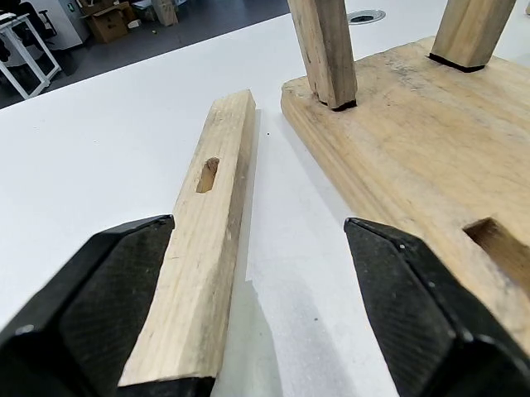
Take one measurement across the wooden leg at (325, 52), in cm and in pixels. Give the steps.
Actual size ~ 3.1 cm
Endpoints: (303, 56), (351, 48)
Apparent size = sqrt((351 - 303)**2 + (56 - 48)**2) = 49 px
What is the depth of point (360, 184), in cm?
13.1
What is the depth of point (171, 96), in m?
0.299
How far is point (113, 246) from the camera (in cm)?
6.4
